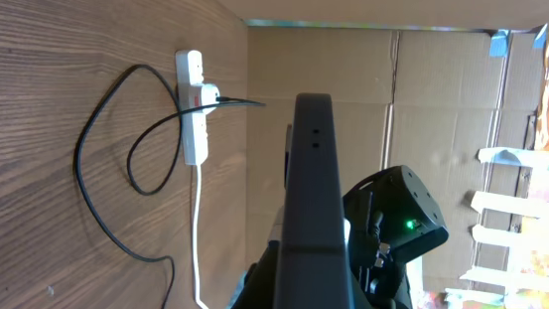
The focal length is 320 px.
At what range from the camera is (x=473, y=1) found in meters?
0.600

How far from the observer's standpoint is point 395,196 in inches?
9.74

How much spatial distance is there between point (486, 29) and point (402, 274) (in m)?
0.860

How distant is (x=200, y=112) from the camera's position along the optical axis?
58.0cm

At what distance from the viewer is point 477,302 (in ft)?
3.343

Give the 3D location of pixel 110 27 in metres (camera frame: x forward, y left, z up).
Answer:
(0.390, 0.195, 0.152)

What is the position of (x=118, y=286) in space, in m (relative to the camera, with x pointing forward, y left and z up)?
(0.437, 0.204, -0.173)

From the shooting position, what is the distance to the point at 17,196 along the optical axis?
0.290 m

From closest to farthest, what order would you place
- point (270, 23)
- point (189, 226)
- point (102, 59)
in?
point (102, 59)
point (189, 226)
point (270, 23)

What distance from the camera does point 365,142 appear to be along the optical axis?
969 mm

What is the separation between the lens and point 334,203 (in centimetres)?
8.1

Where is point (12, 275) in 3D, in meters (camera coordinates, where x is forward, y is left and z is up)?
(0.291, 0.225, -0.104)

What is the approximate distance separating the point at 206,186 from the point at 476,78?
2.582ft

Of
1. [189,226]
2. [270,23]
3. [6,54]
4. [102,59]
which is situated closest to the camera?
[6,54]

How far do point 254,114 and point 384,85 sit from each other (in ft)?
1.315

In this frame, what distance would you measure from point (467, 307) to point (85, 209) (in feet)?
3.804

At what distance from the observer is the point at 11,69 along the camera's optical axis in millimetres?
277

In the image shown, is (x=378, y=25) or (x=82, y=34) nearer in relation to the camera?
(x=82, y=34)

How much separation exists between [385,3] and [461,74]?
15.03 inches

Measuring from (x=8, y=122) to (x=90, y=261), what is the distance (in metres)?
0.182

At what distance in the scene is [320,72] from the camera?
0.949m

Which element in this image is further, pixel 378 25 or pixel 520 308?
pixel 520 308

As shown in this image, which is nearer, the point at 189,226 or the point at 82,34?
the point at 82,34
